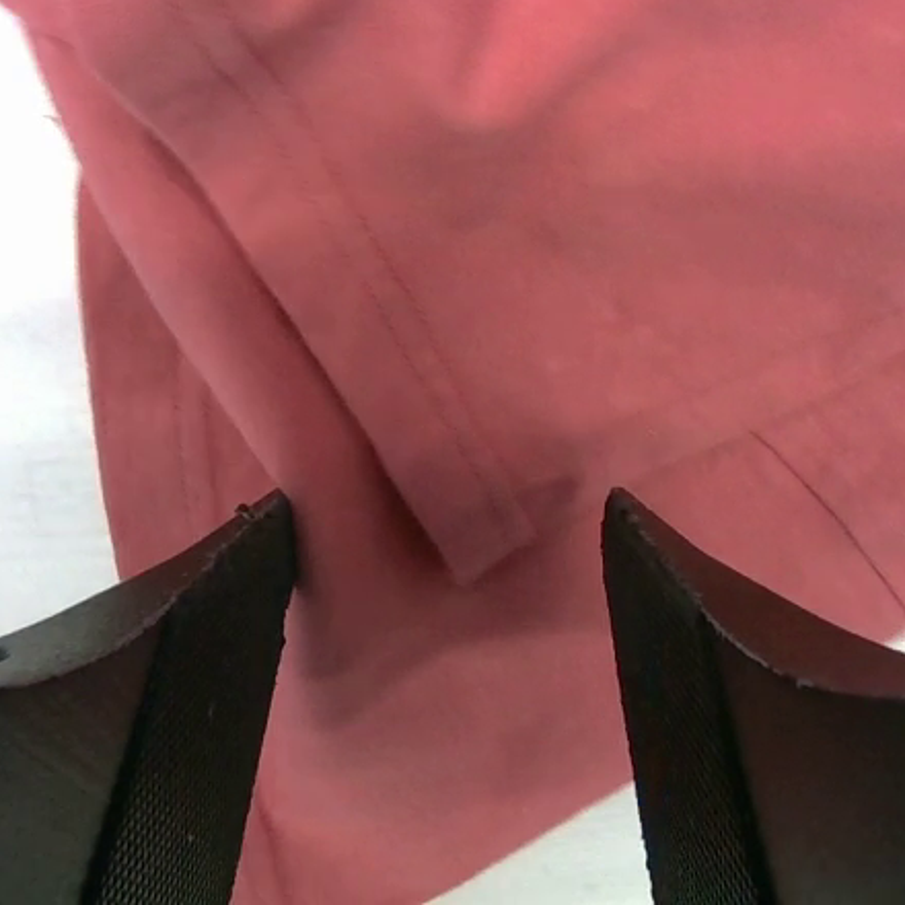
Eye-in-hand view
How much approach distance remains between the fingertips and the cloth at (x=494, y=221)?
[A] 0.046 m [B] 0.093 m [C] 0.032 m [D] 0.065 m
A
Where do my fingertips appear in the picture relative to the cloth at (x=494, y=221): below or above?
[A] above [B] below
B
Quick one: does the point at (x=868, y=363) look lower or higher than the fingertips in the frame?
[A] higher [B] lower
A
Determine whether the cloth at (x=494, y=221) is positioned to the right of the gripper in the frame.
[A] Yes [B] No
A
